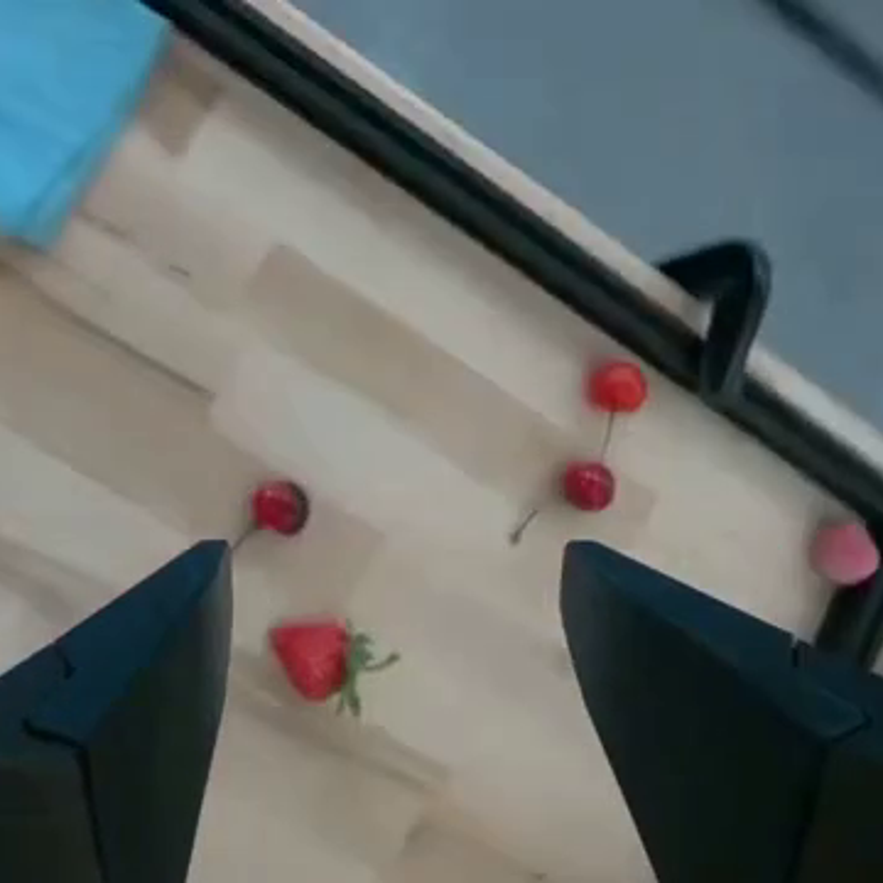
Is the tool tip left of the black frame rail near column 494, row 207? yes
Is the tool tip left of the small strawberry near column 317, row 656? no
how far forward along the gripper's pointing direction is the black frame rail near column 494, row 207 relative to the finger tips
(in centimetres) 31.5 cm
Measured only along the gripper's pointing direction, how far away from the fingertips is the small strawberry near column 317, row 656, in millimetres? 208 mm
